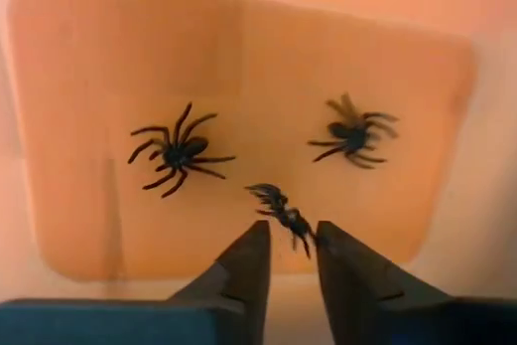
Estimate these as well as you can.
fingertip-to-orange tray near (76, 200) lateral offset = left by 3.1 in
distance from camera to the orange tray near (76, 200) = 4.6 in
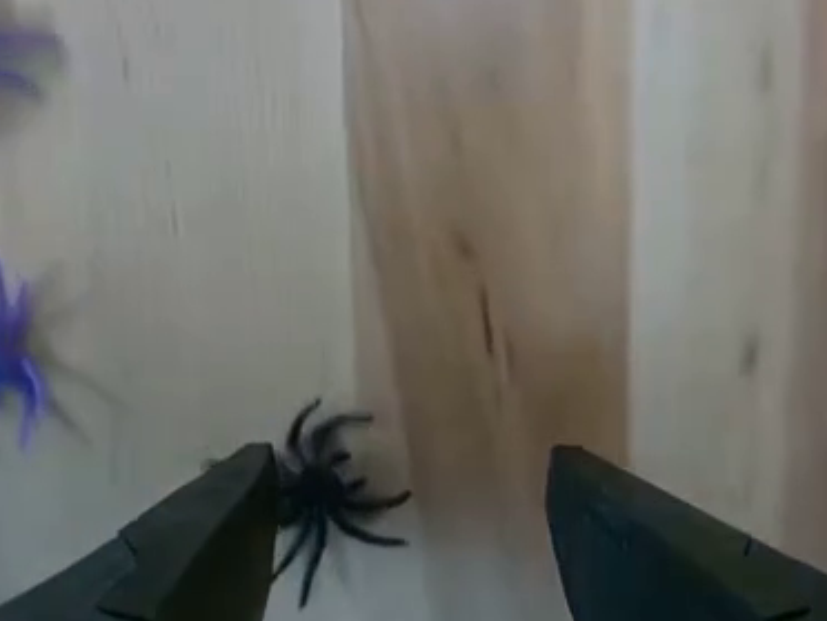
fingertip-to-tiny black spiky plastic spider near (327, 499) lateral offset = left by 0.6 in
distance from camera to the tiny black spiky plastic spider near (327, 499) = 4.7 in
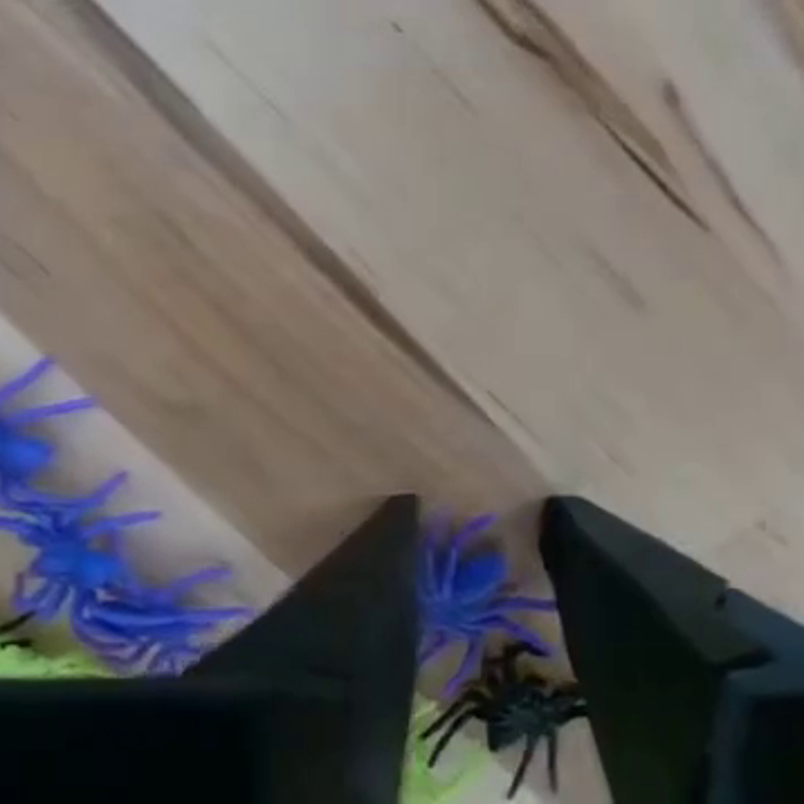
fingertip-to-black spider near (508, 710) lateral offset = right by 0.1 in
distance from camera to the purple spider near (468, 587) = 4.3 in
